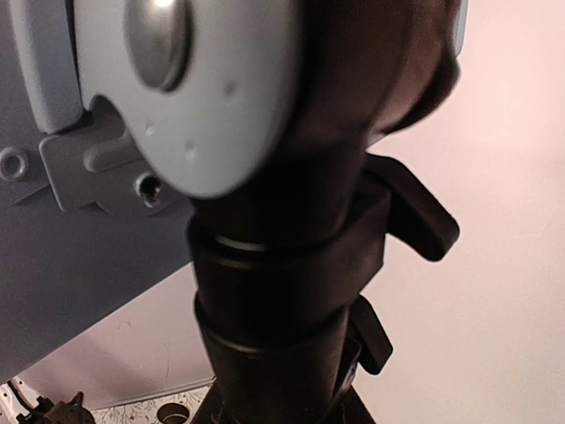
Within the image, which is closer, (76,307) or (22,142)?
(22,142)

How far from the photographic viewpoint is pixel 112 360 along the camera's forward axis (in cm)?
71.4

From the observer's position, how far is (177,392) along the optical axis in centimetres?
78.9

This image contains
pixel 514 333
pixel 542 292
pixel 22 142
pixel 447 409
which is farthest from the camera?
pixel 447 409

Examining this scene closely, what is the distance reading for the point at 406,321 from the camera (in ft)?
1.92

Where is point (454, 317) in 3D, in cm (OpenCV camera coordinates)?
(30.0, 18.3, 49.2)

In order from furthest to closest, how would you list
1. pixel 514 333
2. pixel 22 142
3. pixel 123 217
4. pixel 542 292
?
pixel 514 333
pixel 542 292
pixel 123 217
pixel 22 142

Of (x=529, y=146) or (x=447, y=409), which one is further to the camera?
(x=447, y=409)

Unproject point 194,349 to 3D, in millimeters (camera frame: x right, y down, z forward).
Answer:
(-247, 388, 838)

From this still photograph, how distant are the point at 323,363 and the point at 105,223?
0.06 metres

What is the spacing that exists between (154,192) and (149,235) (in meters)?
0.01

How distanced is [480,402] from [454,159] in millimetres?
425

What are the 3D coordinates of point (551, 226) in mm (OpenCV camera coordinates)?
(371, 20, 343)

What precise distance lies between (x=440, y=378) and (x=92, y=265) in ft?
2.09

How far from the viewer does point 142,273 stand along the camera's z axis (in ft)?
0.26

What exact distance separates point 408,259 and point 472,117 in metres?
0.28

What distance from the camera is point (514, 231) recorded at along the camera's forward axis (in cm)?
39.5

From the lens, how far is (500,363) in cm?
40.7

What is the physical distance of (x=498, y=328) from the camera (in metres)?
0.42

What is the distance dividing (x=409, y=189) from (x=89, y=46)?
0.243 feet

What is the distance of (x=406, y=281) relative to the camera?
1.921ft

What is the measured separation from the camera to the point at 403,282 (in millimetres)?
591

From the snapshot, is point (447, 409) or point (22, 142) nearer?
point (22, 142)
